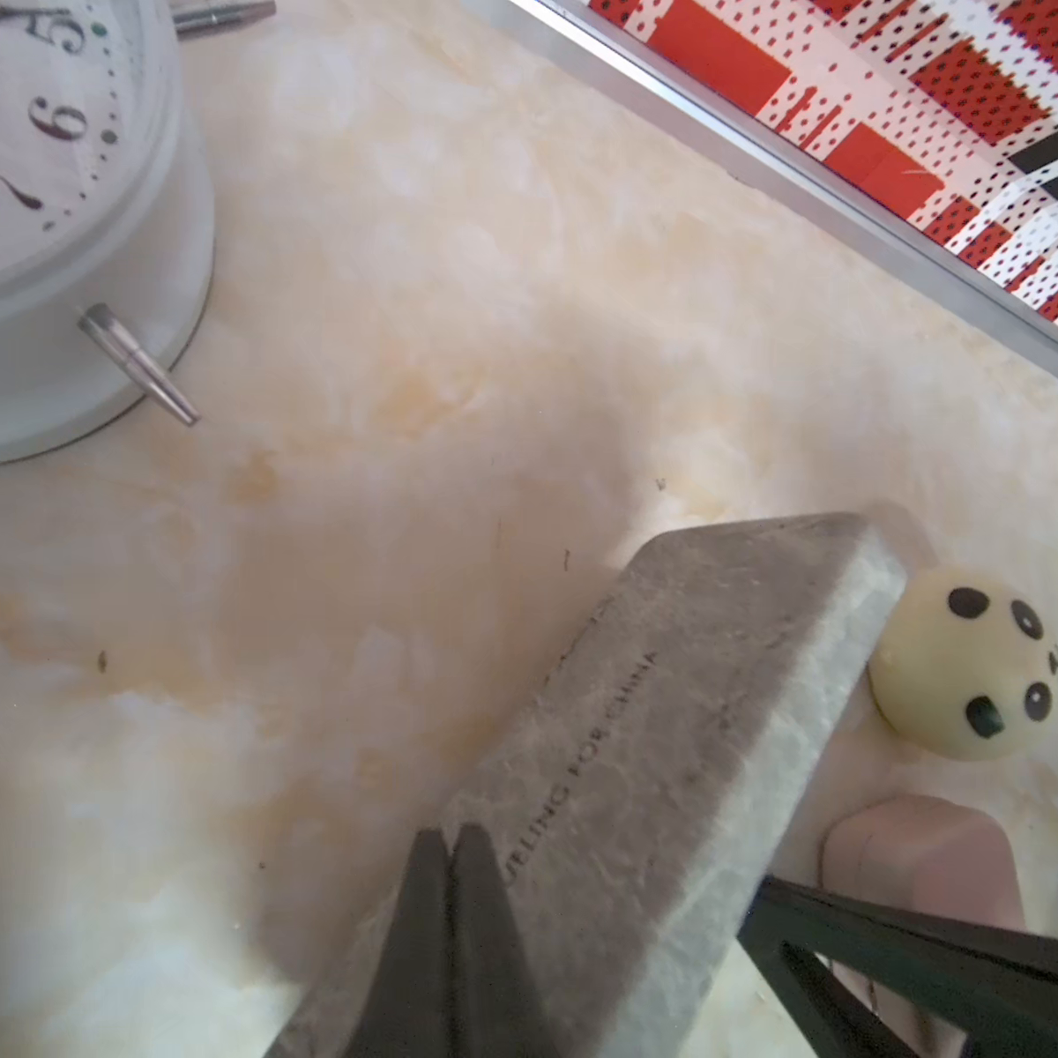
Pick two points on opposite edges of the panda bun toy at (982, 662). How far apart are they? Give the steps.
Actual span ≈ 6.1 cm
Edges: (934, 753), (1018, 596)
Span in the image = √((1018 − 934)² + (753 − 596)²) = 178 px
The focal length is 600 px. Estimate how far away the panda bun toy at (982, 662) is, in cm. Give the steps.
Depth = focal length × actual span ÷ span in the image = 600 × 6.1 ÷ 178 = 20.6 cm
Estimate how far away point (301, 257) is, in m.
0.166
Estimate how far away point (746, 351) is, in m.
0.233
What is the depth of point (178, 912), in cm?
13.4
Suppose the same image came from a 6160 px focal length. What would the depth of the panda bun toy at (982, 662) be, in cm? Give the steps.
Depth = focal length × actual span ÷ span in the image = 6160 × 6.1 ÷ 178 = 211.1 cm
